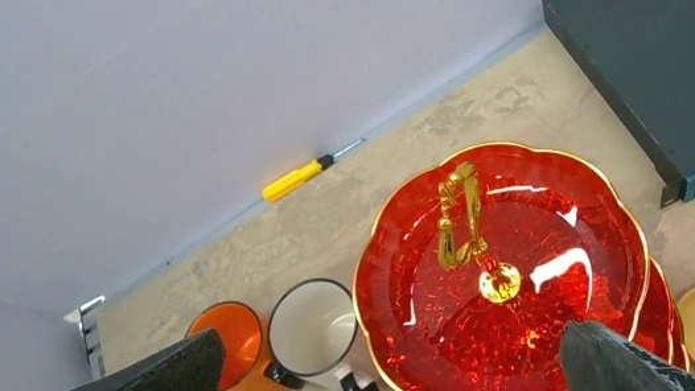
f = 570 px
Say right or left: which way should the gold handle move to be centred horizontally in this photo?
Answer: left
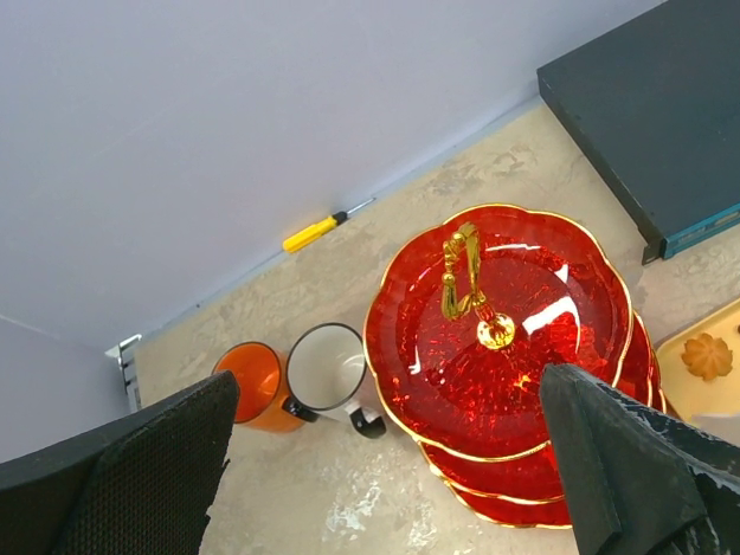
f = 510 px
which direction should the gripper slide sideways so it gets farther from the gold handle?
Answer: left
